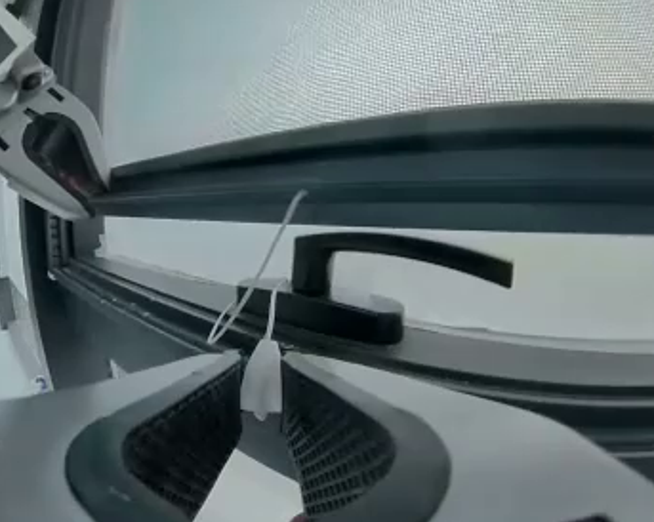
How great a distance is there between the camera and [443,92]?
0.16m

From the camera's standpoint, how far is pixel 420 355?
159mm

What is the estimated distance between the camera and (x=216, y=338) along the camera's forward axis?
0.19m

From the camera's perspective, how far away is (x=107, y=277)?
26.5 centimetres

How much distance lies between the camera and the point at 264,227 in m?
0.23

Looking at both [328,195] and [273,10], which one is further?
[273,10]

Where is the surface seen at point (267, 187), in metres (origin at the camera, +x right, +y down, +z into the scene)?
(-0.027, -0.034, 0.129)

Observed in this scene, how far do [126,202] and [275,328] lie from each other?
0.457 feet

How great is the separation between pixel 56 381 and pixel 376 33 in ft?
2.08

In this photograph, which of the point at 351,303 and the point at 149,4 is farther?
the point at 149,4

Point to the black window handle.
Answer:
[382,248]

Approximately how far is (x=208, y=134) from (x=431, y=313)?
24.4 centimetres

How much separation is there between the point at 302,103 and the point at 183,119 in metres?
0.14

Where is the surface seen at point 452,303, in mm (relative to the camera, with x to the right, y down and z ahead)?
(80, 28, 186)

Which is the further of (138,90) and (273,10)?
(138,90)

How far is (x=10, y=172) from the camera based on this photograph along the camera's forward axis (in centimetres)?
12.4

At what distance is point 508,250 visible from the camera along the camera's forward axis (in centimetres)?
16.8

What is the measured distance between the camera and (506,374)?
137 mm
